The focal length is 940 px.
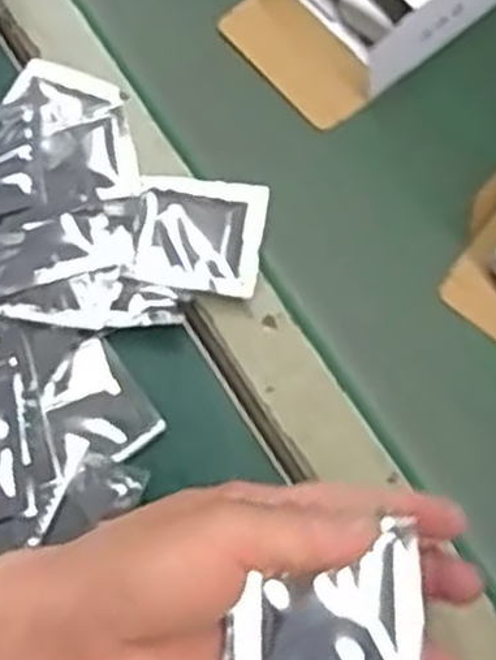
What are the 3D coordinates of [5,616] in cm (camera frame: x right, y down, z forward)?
(-8.0, 9.2, 33.8)

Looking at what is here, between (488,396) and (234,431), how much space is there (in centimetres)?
23.1

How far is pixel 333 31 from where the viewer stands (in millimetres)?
525

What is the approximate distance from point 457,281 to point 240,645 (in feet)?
0.677

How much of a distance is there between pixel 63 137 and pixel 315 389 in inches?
7.41

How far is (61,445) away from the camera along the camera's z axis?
44.4 centimetres

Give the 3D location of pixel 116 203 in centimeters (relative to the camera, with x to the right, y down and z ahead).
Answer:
(-6.6, -6.5, 47.2)

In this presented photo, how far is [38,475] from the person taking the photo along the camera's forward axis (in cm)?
43.8

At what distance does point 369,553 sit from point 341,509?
0.022 meters

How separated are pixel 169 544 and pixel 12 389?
139mm

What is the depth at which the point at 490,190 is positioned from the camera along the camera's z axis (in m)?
0.454

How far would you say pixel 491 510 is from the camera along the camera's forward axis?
59.8cm

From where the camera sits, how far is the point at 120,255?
1.510ft

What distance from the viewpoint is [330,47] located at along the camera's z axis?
52.2 centimetres

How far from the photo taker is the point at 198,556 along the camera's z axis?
13.61 inches

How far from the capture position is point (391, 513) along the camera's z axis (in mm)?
383

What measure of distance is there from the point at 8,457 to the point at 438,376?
1.054 feet

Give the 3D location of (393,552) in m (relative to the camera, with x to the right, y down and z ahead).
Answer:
(0.057, 0.084, 0.384)
